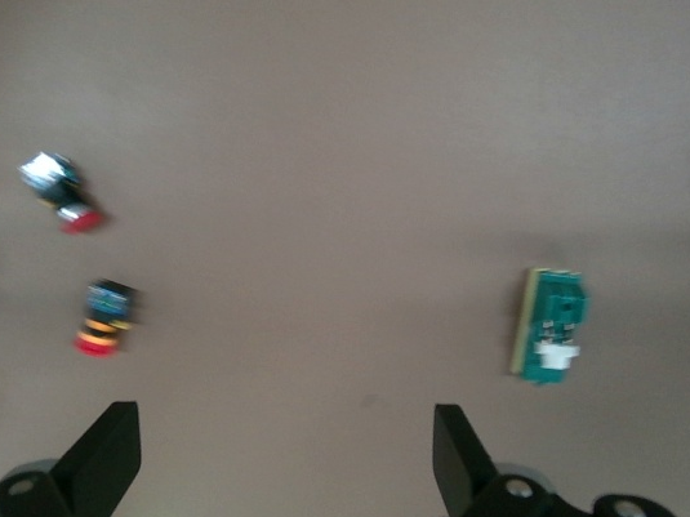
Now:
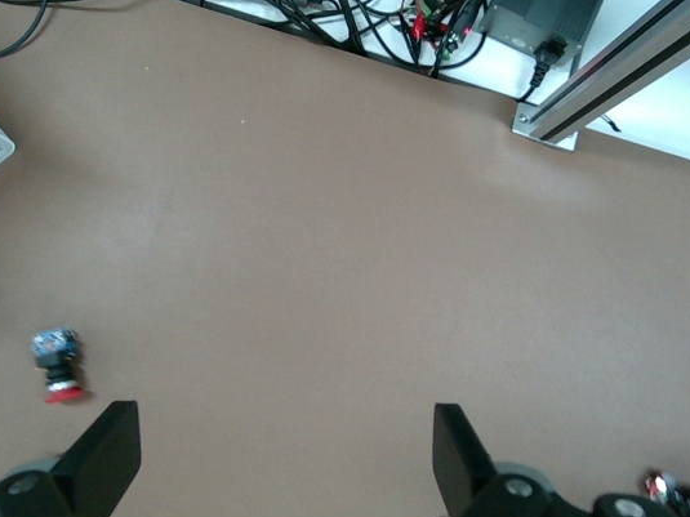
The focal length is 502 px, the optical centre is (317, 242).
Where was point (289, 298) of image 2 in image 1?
[289, 60]
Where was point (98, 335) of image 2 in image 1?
[96, 157]
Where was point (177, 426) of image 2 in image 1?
[209, 227]
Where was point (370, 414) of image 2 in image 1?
[408, 164]
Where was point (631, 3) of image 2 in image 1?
out of view
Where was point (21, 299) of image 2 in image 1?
[0, 141]
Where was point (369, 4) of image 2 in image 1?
out of view
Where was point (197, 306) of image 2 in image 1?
[191, 96]
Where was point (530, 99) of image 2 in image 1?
out of view
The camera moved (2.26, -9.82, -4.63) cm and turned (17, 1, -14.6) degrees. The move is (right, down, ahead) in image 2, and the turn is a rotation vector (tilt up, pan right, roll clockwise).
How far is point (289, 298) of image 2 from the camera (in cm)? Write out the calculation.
Match in image 1: (289, 60)
Lens distortion: small
Corrected for the turn = (289, 60) rotated by (-17, -1, 14.6) degrees = (308, 213)
Disparity in y = 213 − 298 = -85 px
Pixels from centre = 213 − 242 = -29 px
Depth = (focal length × move down − pixels from centre × move ahead) ÷ disparity = (502 × (-9.82) − (-29) × (-4.63)) ÷ (-85) = (-4929.64 − 134.27) ÷ (-85) = -5063.91 ÷ (-85) = 59.6 cm
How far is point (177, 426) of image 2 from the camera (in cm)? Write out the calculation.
Match in image 1: (209, 227)
Lens distortion: small
Corrected for the turn = (209, 227) rotated by (-17, -1, 14.6) degrees = (185, 348)
Disparity in y = 348 − 426 = -78 px
Pixels from centre = 348 − 242 = 106 px
Depth = (focal length × move down − pixels from centre × move ahead) ÷ disparity = (502 × (-9.82) − 106 × (-4.63)) ÷ (-78) = (-4929.64 − (-490.78)) ÷ (-78) = -4438.86 ÷ (-78) = 56.9 cm
